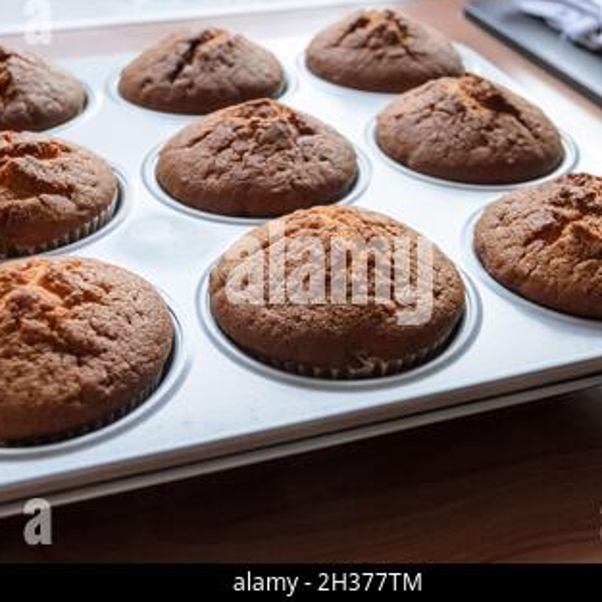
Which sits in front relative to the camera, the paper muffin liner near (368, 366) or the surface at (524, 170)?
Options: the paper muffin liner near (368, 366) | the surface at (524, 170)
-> the paper muffin liner near (368, 366)
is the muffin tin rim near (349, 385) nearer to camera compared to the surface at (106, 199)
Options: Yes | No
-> Yes
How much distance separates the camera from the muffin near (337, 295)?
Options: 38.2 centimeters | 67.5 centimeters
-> 38.2 centimeters
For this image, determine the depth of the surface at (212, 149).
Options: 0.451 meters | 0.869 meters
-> 0.451 meters
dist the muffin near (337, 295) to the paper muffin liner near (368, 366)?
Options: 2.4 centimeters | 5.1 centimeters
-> 2.4 centimeters
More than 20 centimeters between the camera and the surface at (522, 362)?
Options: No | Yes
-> Yes
